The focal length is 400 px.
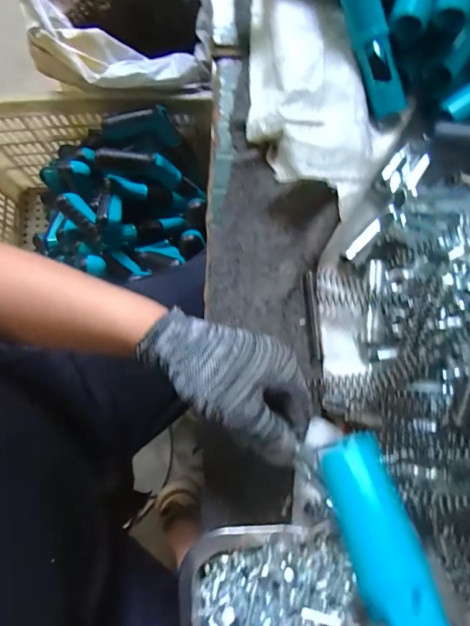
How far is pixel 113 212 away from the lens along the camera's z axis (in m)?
0.669

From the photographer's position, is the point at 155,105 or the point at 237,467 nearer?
the point at 237,467

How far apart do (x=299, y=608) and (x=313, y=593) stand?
0.047 feet

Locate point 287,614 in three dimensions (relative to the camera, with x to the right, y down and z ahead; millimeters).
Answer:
(38, 216, 301)

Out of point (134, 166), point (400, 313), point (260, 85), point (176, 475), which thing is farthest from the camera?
point (176, 475)

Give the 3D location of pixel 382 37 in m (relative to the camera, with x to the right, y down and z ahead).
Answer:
(0.127, -0.237, 0.328)

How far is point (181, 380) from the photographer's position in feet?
0.887

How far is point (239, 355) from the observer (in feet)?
0.907

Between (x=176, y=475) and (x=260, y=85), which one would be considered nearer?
(x=260, y=85)

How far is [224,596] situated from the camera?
30.3cm

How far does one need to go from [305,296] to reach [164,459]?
0.702m

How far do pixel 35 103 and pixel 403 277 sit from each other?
0.698 meters

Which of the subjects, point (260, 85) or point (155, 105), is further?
point (155, 105)

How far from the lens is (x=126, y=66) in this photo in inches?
26.25

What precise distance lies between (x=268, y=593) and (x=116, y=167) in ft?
2.052

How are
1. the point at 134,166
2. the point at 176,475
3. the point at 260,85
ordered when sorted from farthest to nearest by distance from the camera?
1. the point at 176,475
2. the point at 134,166
3. the point at 260,85

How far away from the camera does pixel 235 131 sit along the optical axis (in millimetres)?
373

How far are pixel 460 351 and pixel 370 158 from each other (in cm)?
17.6

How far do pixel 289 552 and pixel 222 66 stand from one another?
0.440 meters

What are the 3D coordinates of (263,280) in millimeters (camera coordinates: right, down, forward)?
(26, -30, 356)

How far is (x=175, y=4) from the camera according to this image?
3.095 feet

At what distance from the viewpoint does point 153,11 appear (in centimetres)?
99.1

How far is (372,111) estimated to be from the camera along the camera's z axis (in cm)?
35.6
